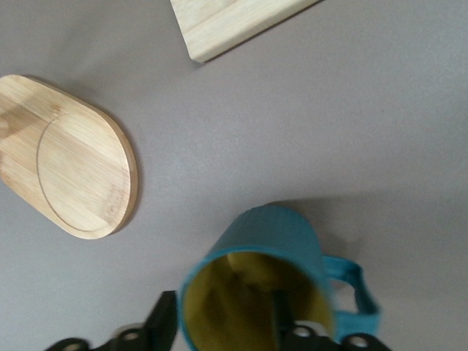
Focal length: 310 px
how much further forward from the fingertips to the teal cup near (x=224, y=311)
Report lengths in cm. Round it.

3

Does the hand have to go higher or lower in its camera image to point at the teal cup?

down

